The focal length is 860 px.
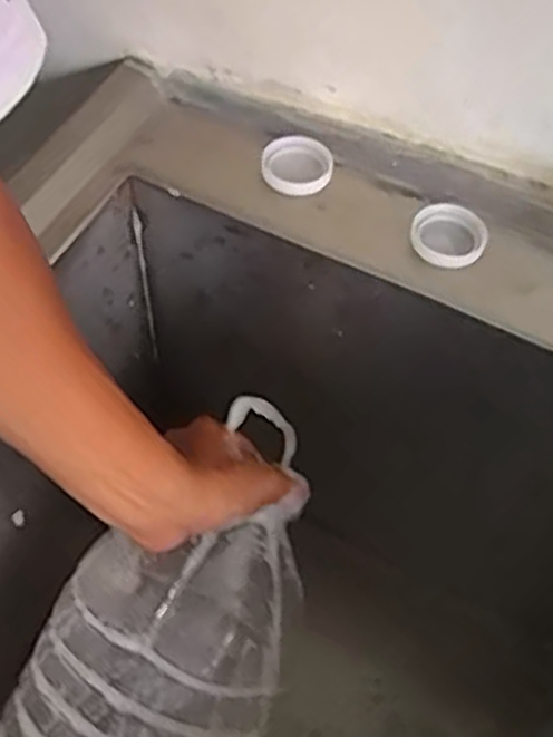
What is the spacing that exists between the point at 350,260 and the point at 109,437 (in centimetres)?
18.7

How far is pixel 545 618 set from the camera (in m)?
0.76

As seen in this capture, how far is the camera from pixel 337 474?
74.7cm

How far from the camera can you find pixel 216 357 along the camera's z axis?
0.69 metres

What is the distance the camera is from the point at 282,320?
60.1 cm

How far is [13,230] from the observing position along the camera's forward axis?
0.40 meters

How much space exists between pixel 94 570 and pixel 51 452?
152 mm

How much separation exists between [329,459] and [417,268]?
25.5 centimetres

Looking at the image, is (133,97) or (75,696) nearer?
(75,696)

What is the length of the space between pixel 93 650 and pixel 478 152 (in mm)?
394

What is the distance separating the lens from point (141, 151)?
56.6 centimetres

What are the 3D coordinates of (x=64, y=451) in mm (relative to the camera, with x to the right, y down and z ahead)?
(-110, 43, 443)

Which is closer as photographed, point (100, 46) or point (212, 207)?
point (212, 207)

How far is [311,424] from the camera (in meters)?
0.71

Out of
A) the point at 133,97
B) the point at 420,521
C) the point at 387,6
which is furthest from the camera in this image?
the point at 420,521

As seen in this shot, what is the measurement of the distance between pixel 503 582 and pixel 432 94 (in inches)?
16.88

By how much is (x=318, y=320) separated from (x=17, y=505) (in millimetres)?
247

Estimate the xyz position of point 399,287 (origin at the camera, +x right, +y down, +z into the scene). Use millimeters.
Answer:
(74, -48, 522)

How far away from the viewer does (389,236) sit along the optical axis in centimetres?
54.2

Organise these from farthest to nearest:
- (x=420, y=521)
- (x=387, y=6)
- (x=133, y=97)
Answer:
(x=420, y=521), (x=133, y=97), (x=387, y=6)

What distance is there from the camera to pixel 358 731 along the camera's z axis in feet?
2.41

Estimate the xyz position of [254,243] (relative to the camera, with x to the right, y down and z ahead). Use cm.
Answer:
(-1.4, -7.8, 55.2)
